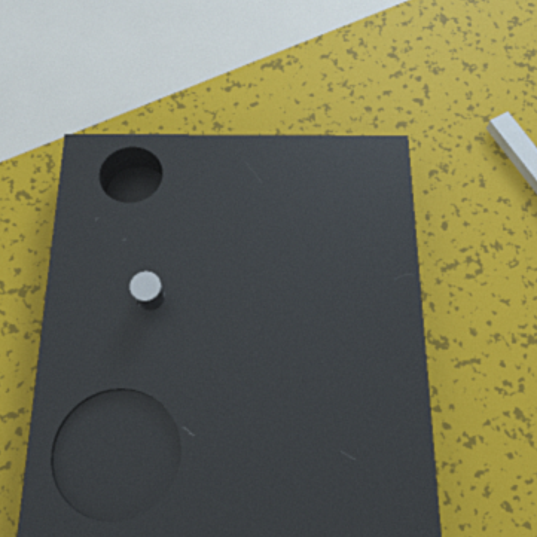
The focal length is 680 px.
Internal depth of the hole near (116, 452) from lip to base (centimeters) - 0.4 cm
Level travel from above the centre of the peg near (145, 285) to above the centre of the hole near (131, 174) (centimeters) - 6.4 cm
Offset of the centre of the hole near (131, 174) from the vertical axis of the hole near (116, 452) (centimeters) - 13.2 cm
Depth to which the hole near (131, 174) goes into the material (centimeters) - 1.9 cm
